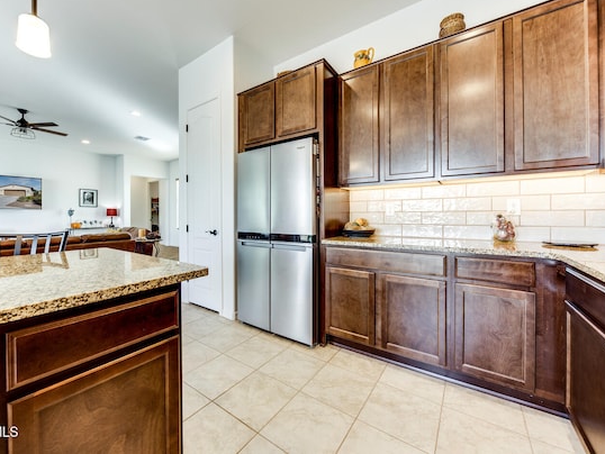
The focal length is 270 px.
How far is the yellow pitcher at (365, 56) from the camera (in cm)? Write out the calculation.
Endpoints: (353, 61), (374, 53)
Physical span ≈ 20.2 cm
Apparent span = √((374 - 353)² + (61 - 53)²) = 22 px
Depth = focal length · physical span / apparent span = 270 · 20.2 / 22 = 247.9 cm
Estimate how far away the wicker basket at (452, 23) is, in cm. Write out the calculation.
Endpoints: (438, 31), (465, 22)
Physical span ≈ 21.4 cm
Apparent span = √((465 - 438)² + (31 - 22)²) = 28 px
Depth = focal length · physical span / apparent span = 270 · 21.4 / 28 = 206.4 cm
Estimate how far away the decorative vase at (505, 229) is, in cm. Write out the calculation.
Endpoints: (502, 213), (502, 242)
Physical span ≈ 20.6 cm
Apparent span = 242 - 213 = 29 px
Depth = focal length · physical span / apparent span = 270 · 20.6 / 29 = 191.8 cm
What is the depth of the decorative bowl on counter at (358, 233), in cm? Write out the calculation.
Endpoints: (342, 233), (374, 232)
Physical span ≈ 29.2 cm
Apparent span = √((374 - 342)² + (233 - 232)²) = 32 px
Depth = focal length · physical span / apparent span = 270 · 29.2 / 32 = 246.4 cm
